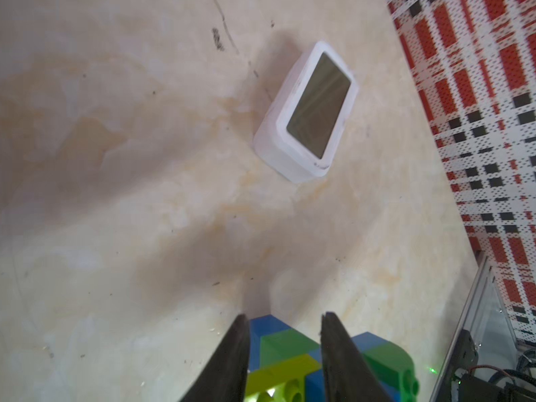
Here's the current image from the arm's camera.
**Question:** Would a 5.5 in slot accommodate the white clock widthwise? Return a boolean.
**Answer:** true

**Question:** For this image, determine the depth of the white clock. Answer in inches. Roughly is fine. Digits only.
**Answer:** 9

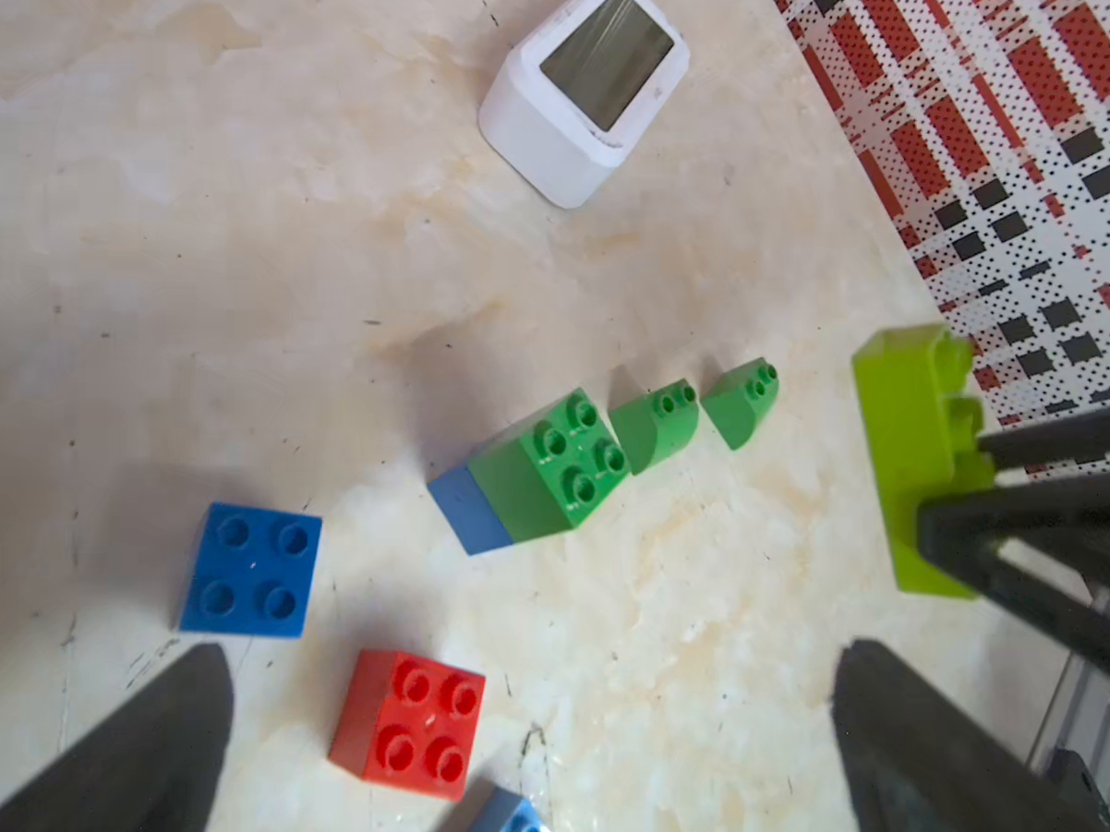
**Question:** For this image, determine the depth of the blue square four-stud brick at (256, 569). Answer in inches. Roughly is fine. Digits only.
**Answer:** 7

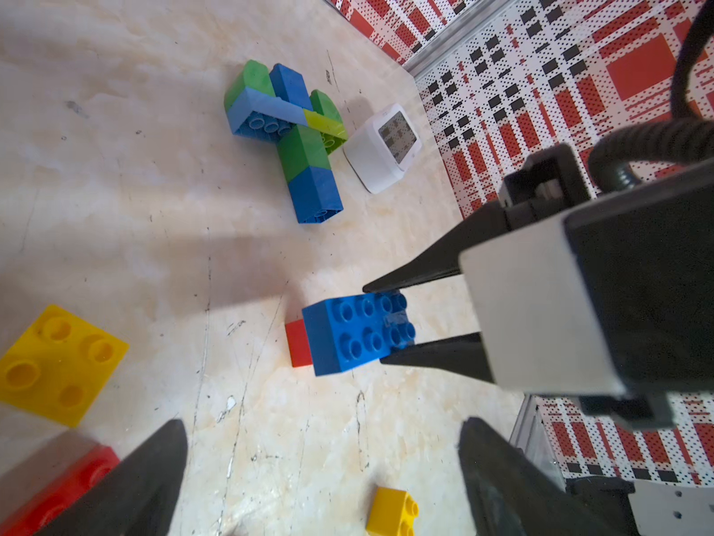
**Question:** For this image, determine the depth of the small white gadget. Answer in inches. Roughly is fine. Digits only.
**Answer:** 14

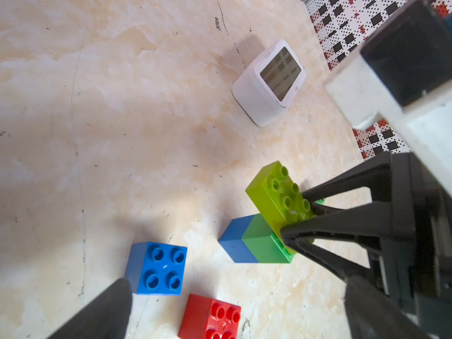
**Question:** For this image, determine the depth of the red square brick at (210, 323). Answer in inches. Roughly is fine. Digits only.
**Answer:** 7

